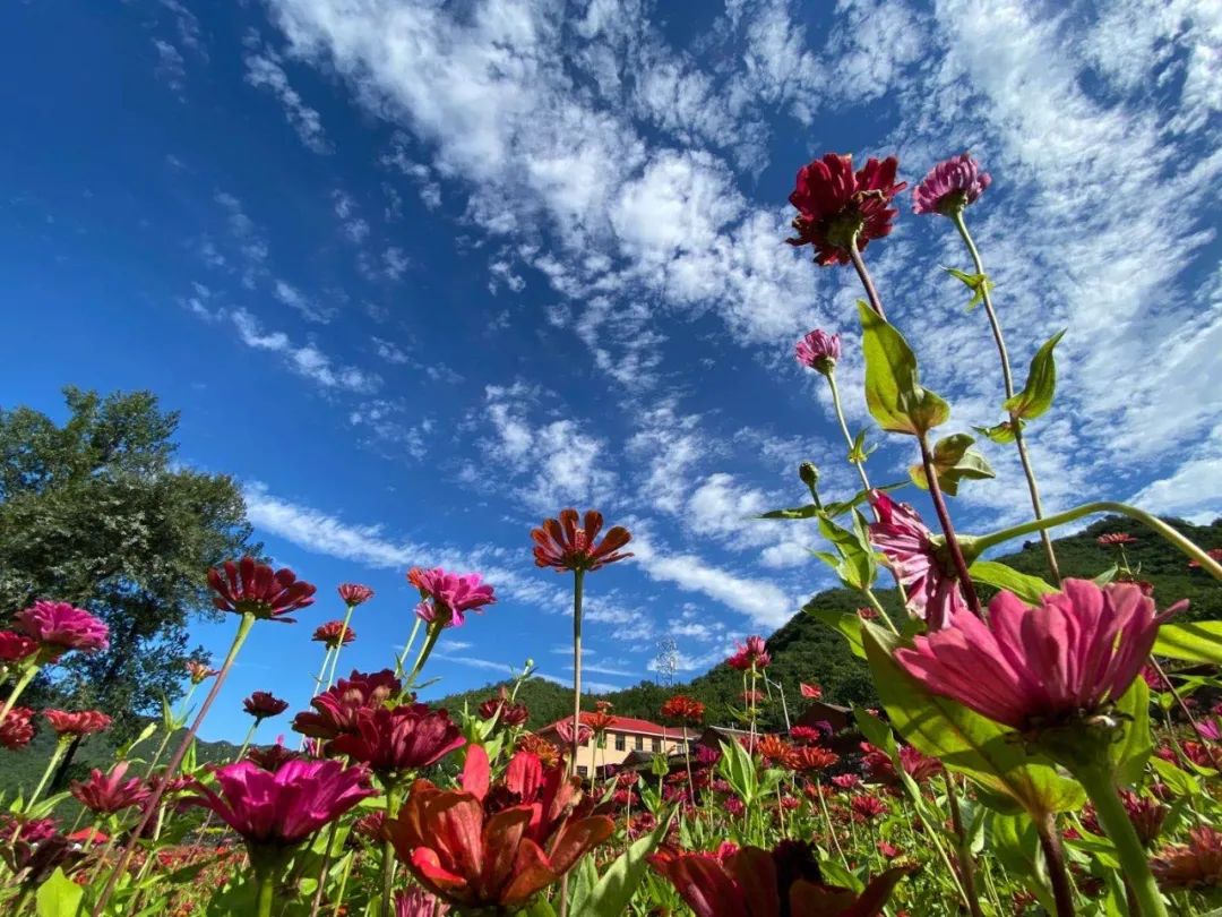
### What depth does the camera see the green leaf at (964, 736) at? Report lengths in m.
Its depth is about 0.24m.

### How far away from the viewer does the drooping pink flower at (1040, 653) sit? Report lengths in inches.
Close to 9in.

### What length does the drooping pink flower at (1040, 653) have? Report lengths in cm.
Roughly 8cm at its longest.

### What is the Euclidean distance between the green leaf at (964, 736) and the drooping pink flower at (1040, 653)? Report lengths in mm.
It comes to 35mm.

